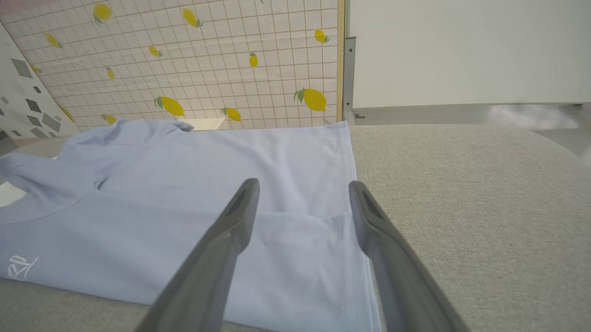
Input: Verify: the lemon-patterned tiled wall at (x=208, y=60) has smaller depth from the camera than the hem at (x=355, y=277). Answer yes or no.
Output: No.
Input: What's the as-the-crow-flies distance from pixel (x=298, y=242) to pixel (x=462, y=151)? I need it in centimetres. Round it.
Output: About 25 centimetres.
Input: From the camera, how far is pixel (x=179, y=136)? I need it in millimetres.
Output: About 395 millimetres.
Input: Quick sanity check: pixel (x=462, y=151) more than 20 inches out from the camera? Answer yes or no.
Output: No.
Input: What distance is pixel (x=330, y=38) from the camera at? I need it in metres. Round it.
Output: About 0.72 metres.
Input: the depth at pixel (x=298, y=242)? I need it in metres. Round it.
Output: About 0.21 metres.
